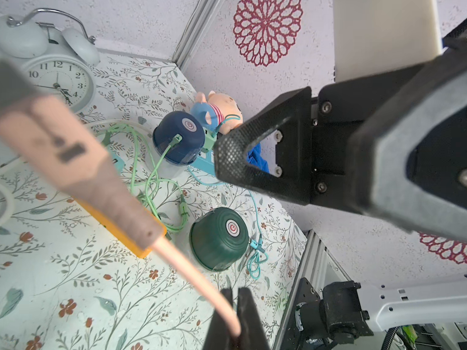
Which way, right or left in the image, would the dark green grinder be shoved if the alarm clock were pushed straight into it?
Right.
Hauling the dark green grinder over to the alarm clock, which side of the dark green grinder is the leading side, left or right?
Left.
